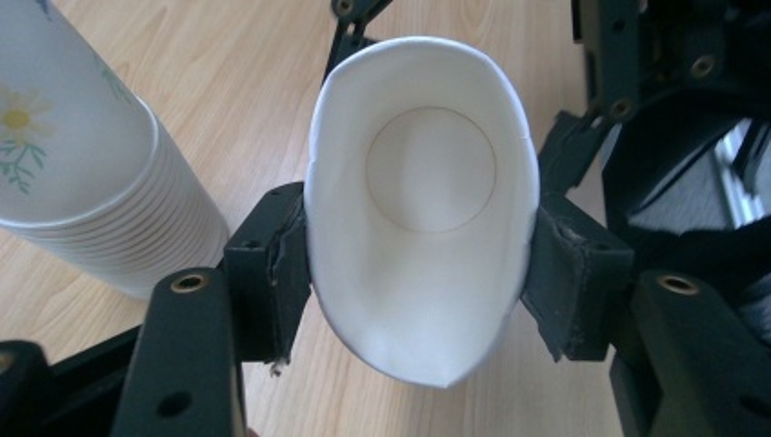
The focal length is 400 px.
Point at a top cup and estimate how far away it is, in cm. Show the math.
Location: (79, 133)
Endpoints: (78, 33), (78, 223)
Size in the image = 223 - 33 = 190 px
Actual size ≈ 6.6 cm
Distance from the camera = focal length × actual size / size in the image = 400 × 6.6 / 190 = 13.9 cm
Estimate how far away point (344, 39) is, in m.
0.13
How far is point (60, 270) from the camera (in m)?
0.24
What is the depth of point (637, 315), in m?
0.07
